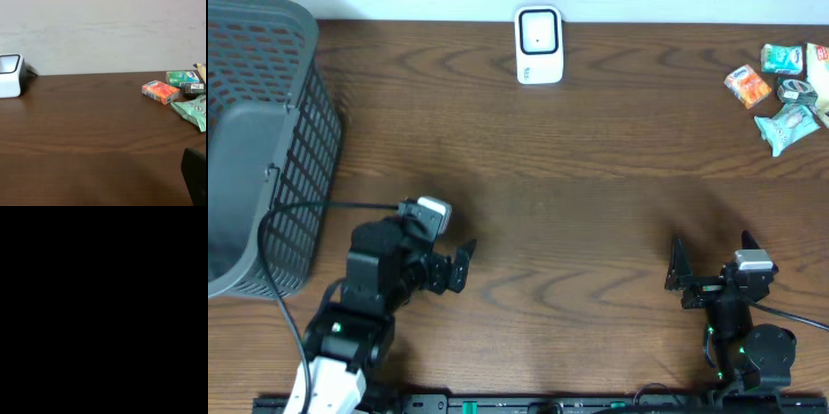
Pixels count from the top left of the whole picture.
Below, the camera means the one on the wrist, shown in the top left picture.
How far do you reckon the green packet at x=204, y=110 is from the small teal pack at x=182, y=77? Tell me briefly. Estimated: 15.0 cm.
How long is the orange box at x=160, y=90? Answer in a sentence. It comes to about 8.2 cm.
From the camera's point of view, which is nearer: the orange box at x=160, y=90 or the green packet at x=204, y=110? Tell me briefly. Looks like the green packet.
